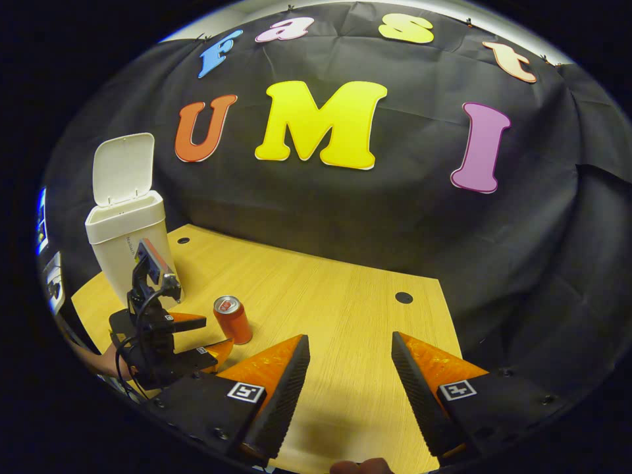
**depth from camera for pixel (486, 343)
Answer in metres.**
0.559

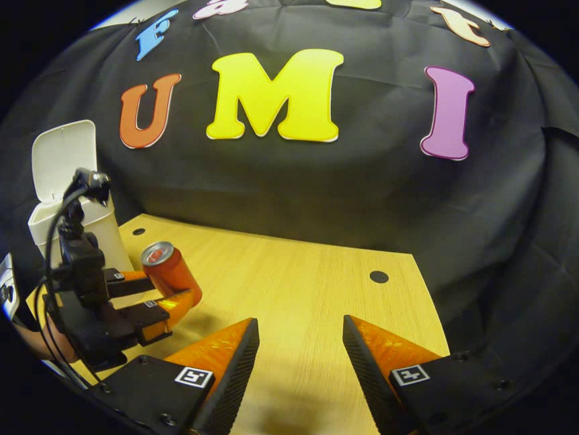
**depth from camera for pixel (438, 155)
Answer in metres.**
0.427

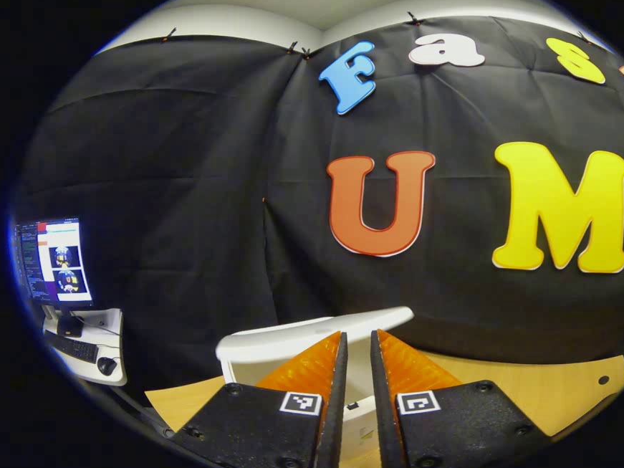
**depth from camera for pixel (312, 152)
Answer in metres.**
0.707

